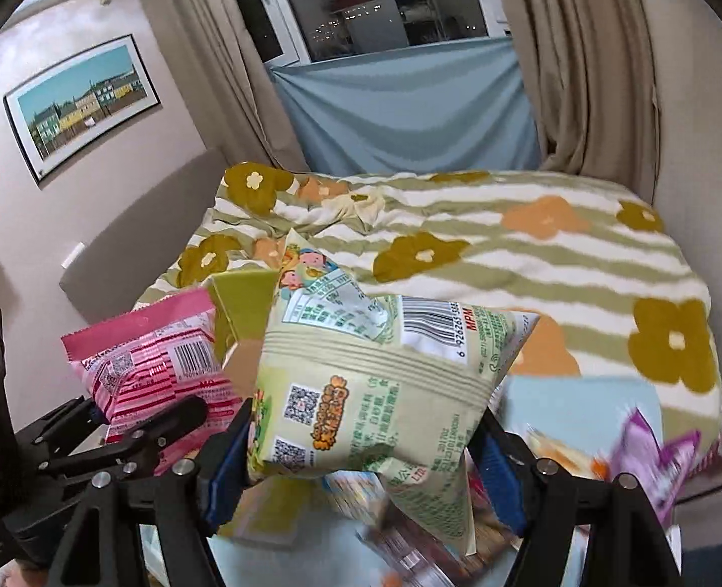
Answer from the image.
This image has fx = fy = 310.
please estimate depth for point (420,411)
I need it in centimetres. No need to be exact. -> I'd estimate 8 cm.
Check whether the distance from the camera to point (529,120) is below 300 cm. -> Yes.
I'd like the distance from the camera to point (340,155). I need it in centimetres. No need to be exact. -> Somewhere near 154 cm.
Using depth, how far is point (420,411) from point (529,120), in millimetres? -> About 1504 mm.
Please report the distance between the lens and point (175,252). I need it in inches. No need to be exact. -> It's 47 in away.
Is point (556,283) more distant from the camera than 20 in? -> Yes.
